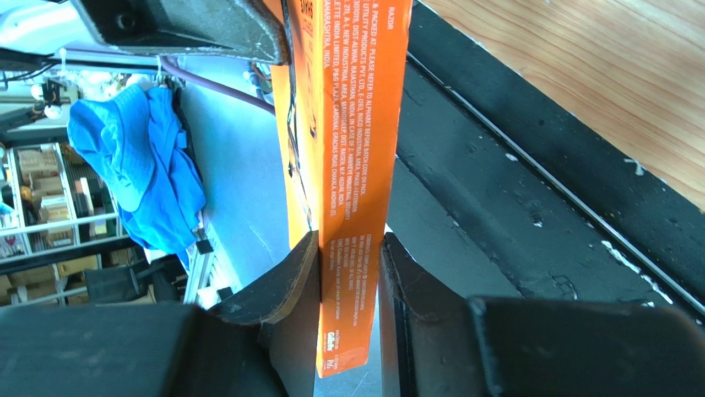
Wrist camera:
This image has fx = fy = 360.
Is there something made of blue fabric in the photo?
Yes, on the left side.
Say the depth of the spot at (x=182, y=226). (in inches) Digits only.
26.4
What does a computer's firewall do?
A firewall monitors network traffic and blocks connections that aren't allowed.
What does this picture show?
A gripper with two black fingers is holding an upright orange box with printed text, with a wooden surface on the right and blue cloth on the left.
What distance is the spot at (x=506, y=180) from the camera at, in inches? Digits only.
9.1
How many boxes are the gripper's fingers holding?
They are holding one box.
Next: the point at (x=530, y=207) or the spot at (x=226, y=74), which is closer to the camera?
point at (x=530, y=207)
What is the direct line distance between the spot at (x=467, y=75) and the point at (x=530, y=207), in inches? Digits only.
4.1
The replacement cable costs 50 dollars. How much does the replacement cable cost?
The replacement cable costs 50 dollars.
